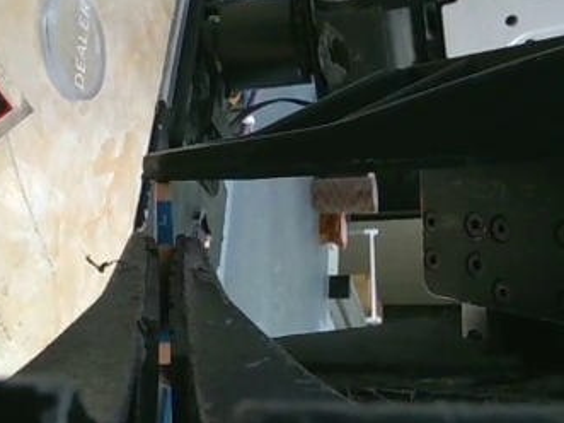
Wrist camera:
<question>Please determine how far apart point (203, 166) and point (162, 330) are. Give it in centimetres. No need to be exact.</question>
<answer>6 centimetres</answer>
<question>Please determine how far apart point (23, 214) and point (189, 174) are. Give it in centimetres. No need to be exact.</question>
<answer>14 centimetres</answer>
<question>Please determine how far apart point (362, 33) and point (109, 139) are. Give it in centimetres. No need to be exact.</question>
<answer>17 centimetres</answer>
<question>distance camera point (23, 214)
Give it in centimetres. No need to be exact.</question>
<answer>27 centimetres</answer>
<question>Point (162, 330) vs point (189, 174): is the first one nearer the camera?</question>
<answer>Yes</answer>
